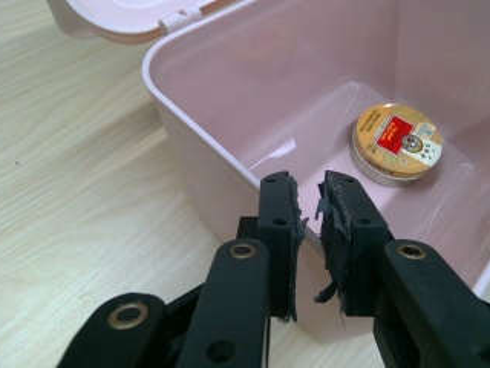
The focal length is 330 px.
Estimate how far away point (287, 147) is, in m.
0.281
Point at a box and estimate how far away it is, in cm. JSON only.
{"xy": [265, 77], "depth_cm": 22.5}
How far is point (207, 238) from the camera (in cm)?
23.6
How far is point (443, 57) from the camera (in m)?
0.256
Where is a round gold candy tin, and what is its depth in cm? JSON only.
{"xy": [397, 137], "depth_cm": 26.5}
